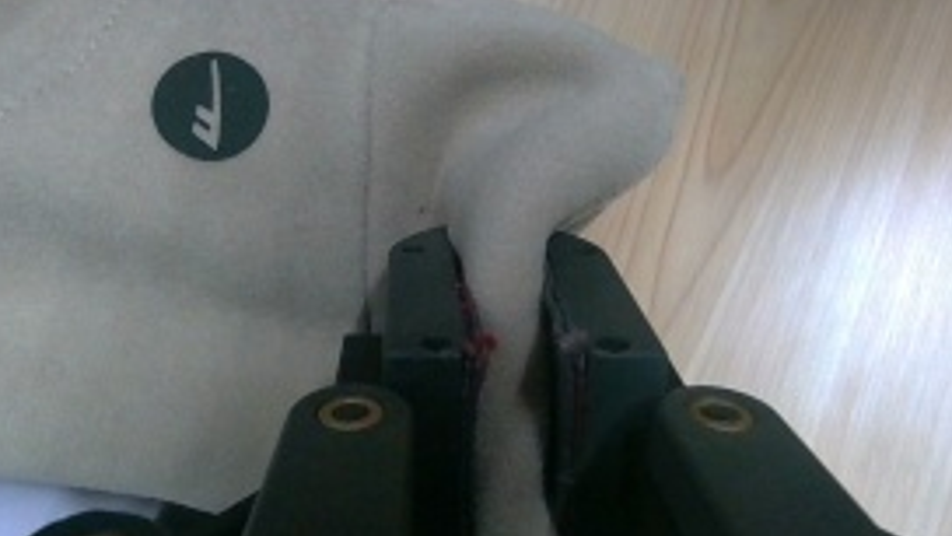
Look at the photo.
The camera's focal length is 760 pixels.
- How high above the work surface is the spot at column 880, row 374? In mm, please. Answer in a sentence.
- Its height is 0 mm.
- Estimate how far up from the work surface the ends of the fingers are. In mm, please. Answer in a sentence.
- The drop is 103 mm.
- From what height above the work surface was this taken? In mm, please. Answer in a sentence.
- The camera is at 215 mm.
